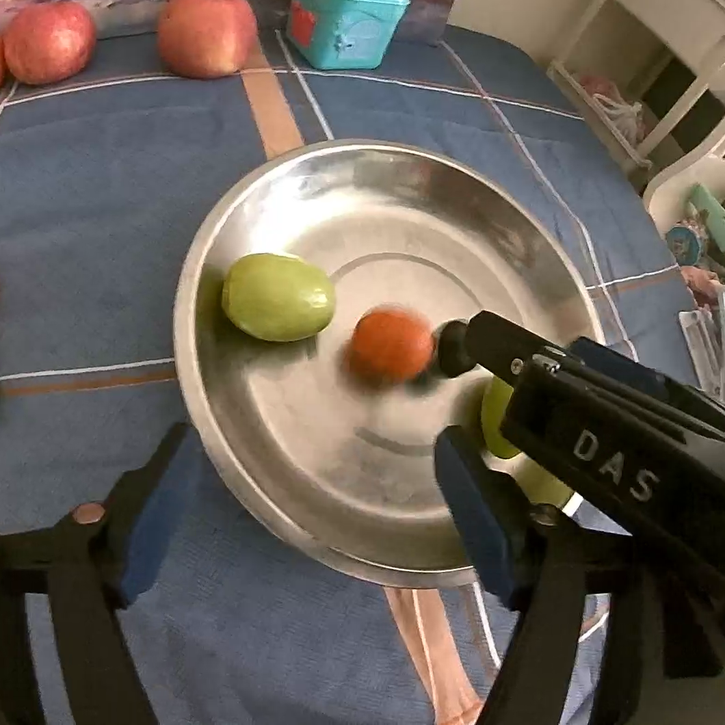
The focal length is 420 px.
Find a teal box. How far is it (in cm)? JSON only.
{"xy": [341, 25], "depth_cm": 27.0}
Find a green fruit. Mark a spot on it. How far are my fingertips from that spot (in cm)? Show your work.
Where the fingertips would meet: pixel (311, 424), depth ~ 13.1 cm
Green fruit: pixel (277, 297), depth ~ 17.3 cm
Ahead = object depth - fingertip depth = 17.3 - 13.1 = 4.2 cm
Right of the fingertips ~ -1.4 cm
Down from the fingertips ~ -4.2 cm
Straight-line distance = sqrt(ahead**2 + right**2 + down**2) = sqrt(4.2**2 + (-1.4)**2 + (-4.2)**2) = 6.1 cm
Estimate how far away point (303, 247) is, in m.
0.224
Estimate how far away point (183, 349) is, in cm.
15.6
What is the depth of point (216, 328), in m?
0.178
